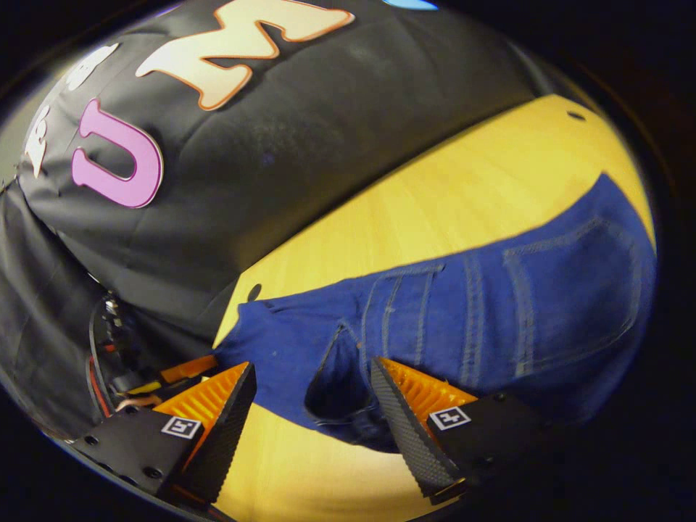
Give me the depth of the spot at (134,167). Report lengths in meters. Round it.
Estimated at 0.30m.
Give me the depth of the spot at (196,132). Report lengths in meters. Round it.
Estimated at 0.29m.
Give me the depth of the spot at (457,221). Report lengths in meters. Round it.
Estimated at 0.27m.
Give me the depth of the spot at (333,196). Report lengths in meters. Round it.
Estimated at 0.45m.
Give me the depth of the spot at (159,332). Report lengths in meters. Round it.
Estimated at 0.68m.
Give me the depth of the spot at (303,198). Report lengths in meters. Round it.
Estimated at 0.44m.
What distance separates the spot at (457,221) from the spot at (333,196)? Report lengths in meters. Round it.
The distance is about 0.26m.
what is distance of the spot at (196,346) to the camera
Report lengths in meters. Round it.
Maybe 0.76m.
